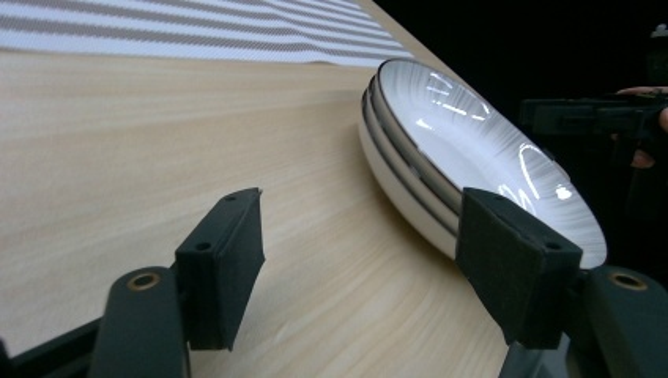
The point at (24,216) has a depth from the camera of 108 millimetres.
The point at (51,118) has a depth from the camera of 135 millimetres.
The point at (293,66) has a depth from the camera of 268 millimetres.
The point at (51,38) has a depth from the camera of 162 millimetres.
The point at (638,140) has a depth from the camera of 269 millimetres.
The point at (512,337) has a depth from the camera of 74 millimetres.
